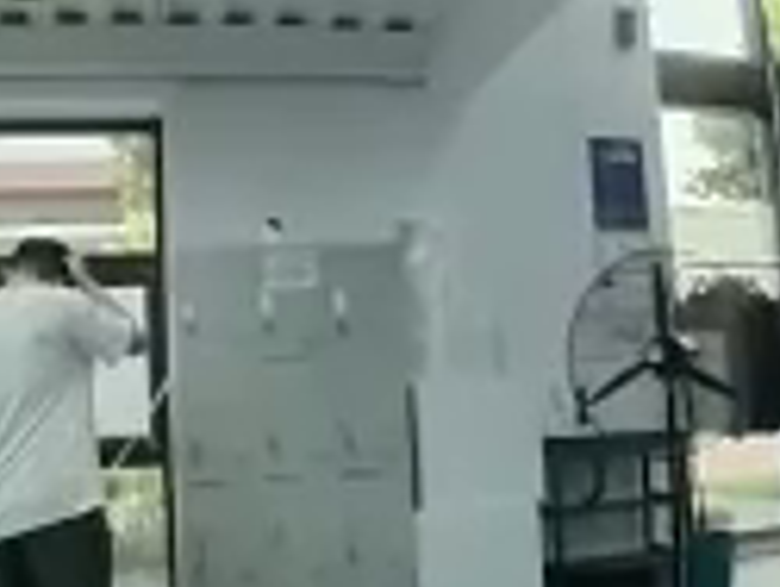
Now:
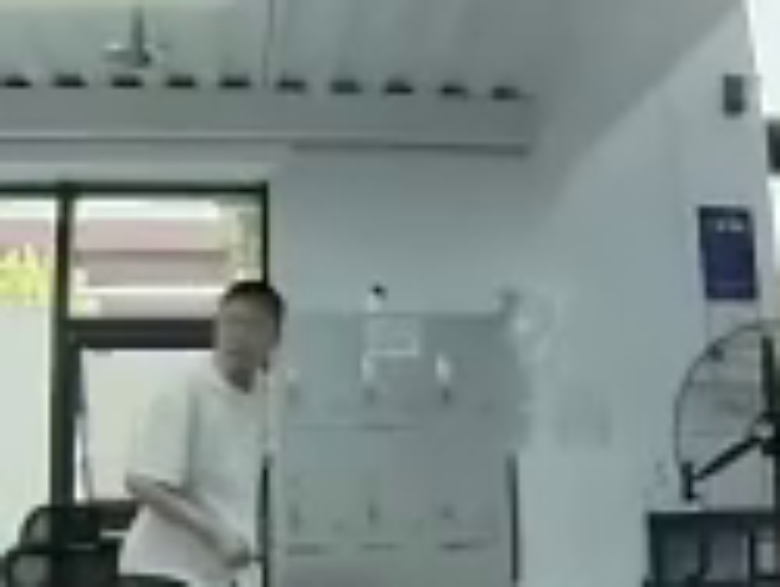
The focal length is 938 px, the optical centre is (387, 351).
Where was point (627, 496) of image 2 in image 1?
[523, 421]
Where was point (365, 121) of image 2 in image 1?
[258, 55]
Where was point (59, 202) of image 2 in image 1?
out of view
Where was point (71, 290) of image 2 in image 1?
out of view
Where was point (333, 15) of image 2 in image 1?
out of view
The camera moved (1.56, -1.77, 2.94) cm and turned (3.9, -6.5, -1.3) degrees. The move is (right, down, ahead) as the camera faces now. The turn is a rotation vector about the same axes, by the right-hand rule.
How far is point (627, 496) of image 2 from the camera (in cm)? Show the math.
Match in image 1: (523, 421)
Lens distortion: small
Without the rotation = (523, 421) rotated by (-3.9, 6.5, 1.3) degrees = (633, 493)
Parallax in x = 633 - 627 = 6 px, too small to triangulate
Depth: about 347.5 cm
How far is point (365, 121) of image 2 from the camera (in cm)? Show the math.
Match in image 1: (258, 55)
Lens distortion: small
Without the rotation = (258, 55) rotated by (-3.9, 6.5, 1.3) degrees = (372, 125)
Parallax in x = 372 - 365 = 7 px, too small to triangulate
Depth: about 384.6 cm
